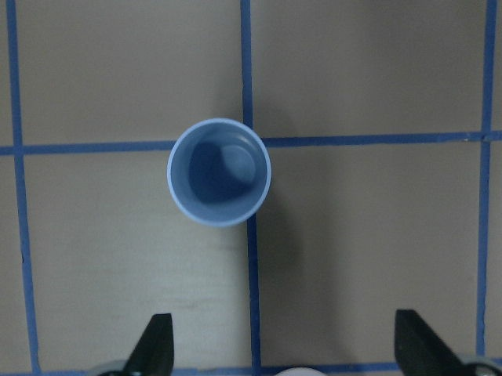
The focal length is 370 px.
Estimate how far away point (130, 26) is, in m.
0.368
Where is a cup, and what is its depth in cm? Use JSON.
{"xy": [218, 164], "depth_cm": 38.7}
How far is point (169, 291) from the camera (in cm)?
41.0
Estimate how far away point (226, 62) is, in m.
0.372
